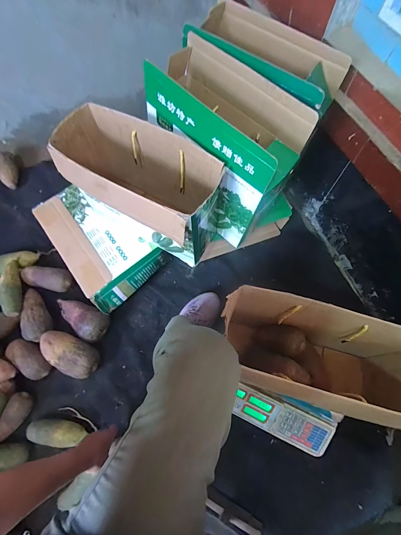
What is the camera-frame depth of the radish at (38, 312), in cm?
77.2
